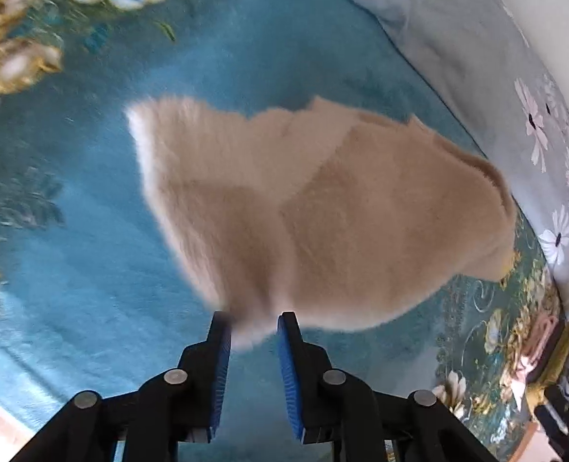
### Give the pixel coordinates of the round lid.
No round lid in view, so I can't say.

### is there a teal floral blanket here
Yes

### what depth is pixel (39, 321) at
149 mm

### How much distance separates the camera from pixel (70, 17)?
151 mm

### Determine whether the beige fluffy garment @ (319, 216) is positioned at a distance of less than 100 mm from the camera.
No

